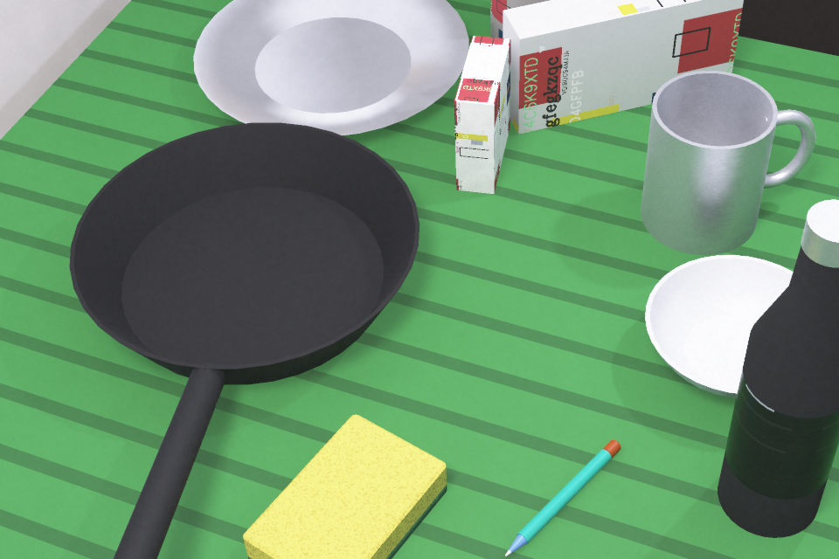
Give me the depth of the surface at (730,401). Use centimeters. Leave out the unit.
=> 87
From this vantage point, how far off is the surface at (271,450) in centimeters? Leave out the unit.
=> 85
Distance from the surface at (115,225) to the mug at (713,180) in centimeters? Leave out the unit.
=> 42
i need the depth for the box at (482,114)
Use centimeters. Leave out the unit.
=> 96
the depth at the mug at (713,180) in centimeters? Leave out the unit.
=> 91
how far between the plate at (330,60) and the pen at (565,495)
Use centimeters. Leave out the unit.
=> 47
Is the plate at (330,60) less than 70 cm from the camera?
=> no
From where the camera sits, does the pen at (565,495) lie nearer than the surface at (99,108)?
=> yes
